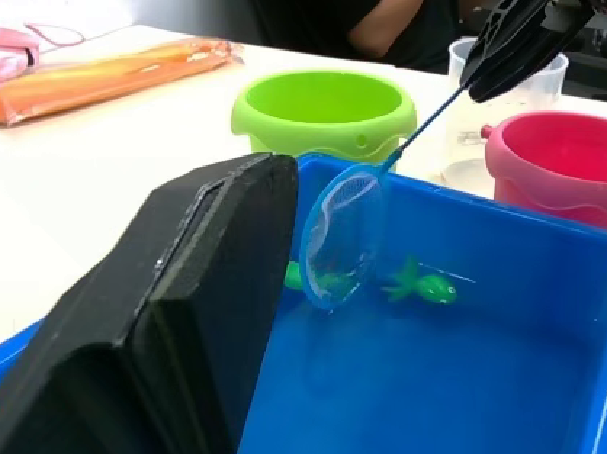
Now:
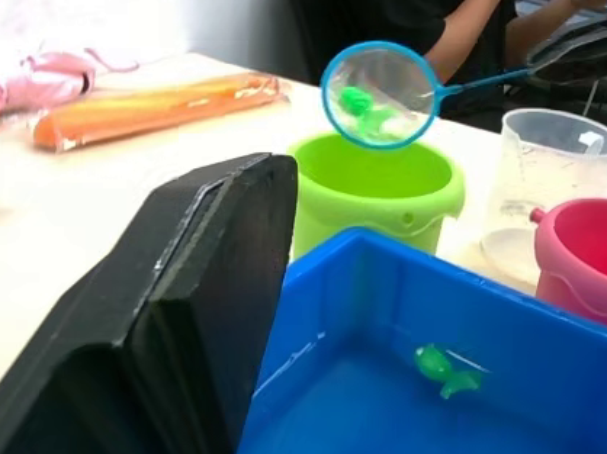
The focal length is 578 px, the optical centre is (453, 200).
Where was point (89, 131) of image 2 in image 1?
[39, 103]
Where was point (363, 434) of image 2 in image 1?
[340, 342]
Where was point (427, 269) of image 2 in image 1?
[386, 185]
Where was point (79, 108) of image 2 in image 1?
[26, 81]
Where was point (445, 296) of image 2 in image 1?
[405, 209]
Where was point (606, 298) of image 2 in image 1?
[555, 192]
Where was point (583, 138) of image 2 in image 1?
hidden
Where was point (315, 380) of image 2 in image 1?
[290, 301]
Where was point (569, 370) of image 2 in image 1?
[527, 264]
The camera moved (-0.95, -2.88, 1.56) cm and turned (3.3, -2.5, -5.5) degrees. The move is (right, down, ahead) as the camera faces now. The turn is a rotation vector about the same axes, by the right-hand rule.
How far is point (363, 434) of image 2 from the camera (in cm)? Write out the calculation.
In image 1: (340, 342)
Lens distortion: small
With the camera's turn undone = (340, 342) rotated by (-3.3, 2.5, 5.5) degrees = (350, 366)
Parallax in y = 366 - 434 = -68 px
Pixels from centre = 366 - 200 = 166 px
Depth = (focal length * move down - pixels from centre * move ahead) / parallax = (578 * (-2.88) - 166 * 1.56) / (-68) = (-1664.64 - 258.96) / (-68) = -1923.6 / (-68) = 28.3 cm
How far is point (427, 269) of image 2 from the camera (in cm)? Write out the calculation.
In image 1: (386, 185)
Lens distortion: small
With the camera's turn undone = (386, 185) rotated by (-3.3, 2.5, 5.5) degrees = (412, 213)
Parallax in y = 213 - 269 = -56 px
Pixels from centre = 213 - 200 = 13 px
Depth = (focal length * move down - pixels from centre * move ahead) / parallax = (578 * (-2.88) - 13 * 1.56) / (-56) = (-1664.64 - 20.28) / (-56) = -1684.92 / (-56) = 30.1 cm
